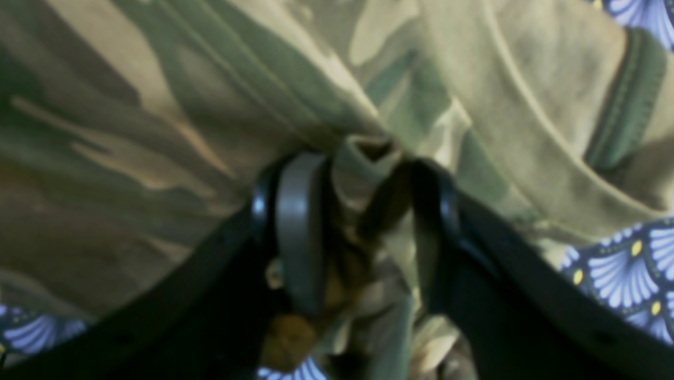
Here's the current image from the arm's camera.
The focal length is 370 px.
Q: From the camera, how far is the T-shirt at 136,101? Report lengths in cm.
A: roughly 9.7 cm
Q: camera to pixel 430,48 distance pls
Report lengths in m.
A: roughly 0.099 m
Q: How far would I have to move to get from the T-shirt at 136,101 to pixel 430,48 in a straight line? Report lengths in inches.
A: roughly 3.0 in
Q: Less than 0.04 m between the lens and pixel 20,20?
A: no
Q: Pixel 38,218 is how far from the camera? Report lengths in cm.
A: roughly 10.5 cm
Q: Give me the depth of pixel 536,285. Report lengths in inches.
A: roughly 2.5 in
